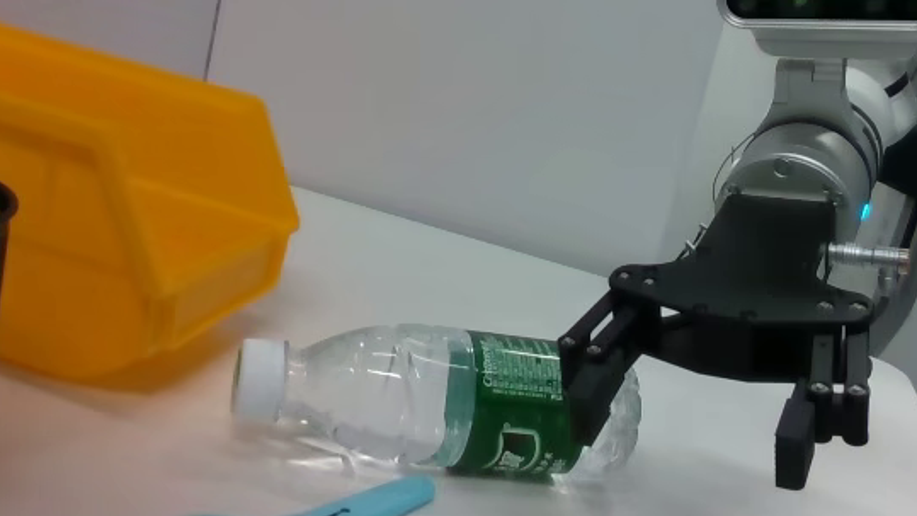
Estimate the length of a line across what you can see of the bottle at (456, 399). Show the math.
Physical size ≈ 17.5 cm
Opposite edges: (235, 372), (637, 422)
Size in pixels = √((637 - 235)² + (422 - 372)²) = 405 px
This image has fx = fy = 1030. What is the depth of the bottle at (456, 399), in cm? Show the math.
Depth = focal length · physical size / size in pixels = 1030 · 17.5 / 405 = 44.5 cm
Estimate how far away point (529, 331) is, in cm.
64.9
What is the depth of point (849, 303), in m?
0.369
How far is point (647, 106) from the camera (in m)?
0.810
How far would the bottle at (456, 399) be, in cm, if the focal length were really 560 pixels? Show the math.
Depth = focal length · physical size / size in pixels = 560 · 17.5 / 405 = 24.2 cm
